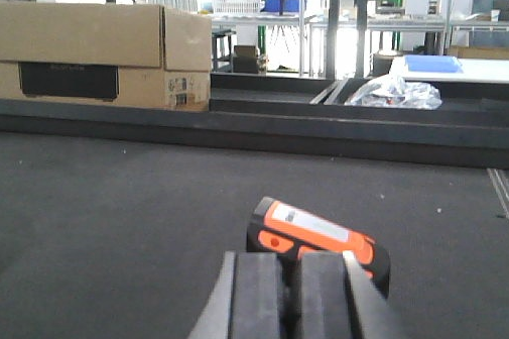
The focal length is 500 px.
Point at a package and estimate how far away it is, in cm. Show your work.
Location: (387, 91)
Edges: (357, 89), (438, 92)
Size in pixels = sqrt((438 - 357)^2 + (92 - 89)^2) = 81 px
Actual size ≈ 27.7 cm
Depth = focal length * actual size / size in pixels = 500 * 27.7 / 81 = 171.0 cm
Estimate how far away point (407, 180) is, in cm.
89.7
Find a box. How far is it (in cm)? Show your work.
Location: (130, 55)
Edges: (89, 103), (92, 4)
Size in pixels = sqrt((92 - 89)^2 + (103 - 4)^2) = 99 px
Actual size ≈ 21.8 cm
Depth = focal length * actual size / size in pixels = 500 * 21.8 / 99 = 110.1 cm
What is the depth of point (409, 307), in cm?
55.4
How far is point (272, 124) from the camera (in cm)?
102.6
